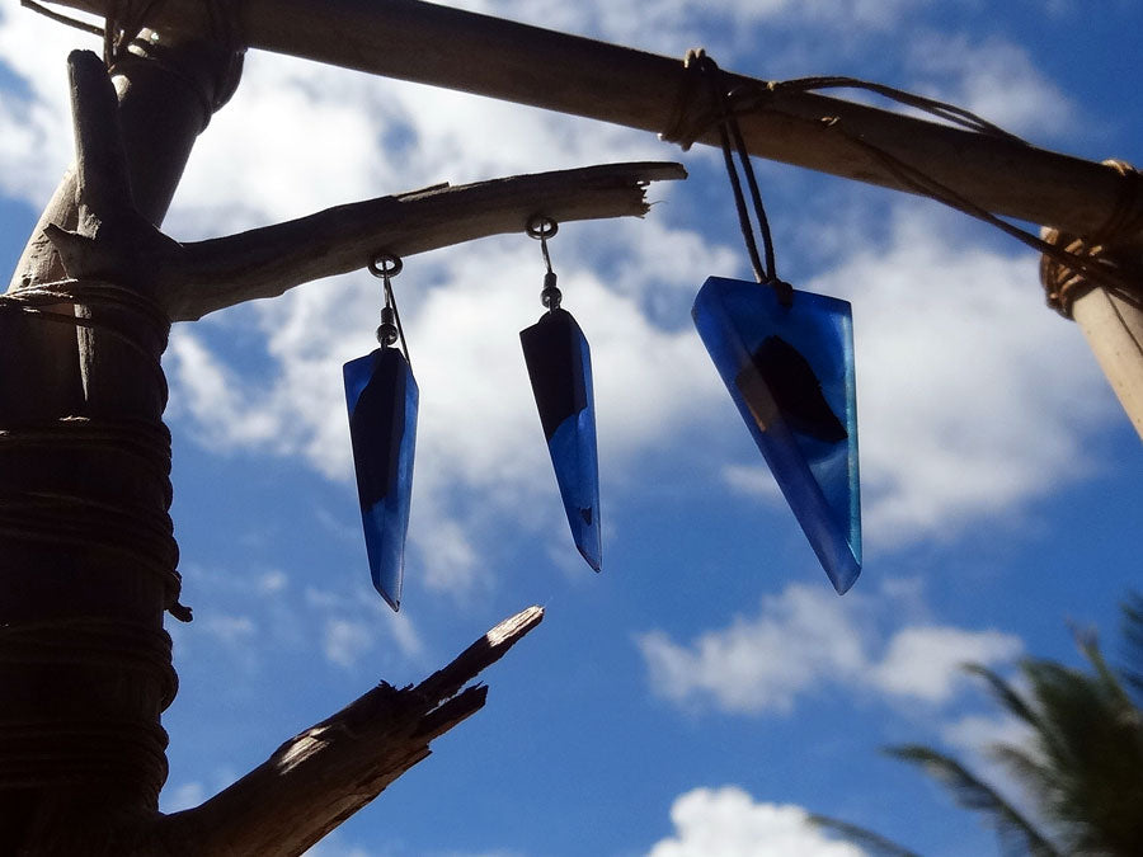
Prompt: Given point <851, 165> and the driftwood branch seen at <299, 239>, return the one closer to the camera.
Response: driftwood branch seen at <299, 239>

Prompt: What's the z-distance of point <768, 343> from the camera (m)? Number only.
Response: 0.267

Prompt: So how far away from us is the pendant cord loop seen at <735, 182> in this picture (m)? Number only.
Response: 0.281

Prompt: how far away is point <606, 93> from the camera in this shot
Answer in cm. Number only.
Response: 29.1

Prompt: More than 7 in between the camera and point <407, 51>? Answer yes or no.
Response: yes

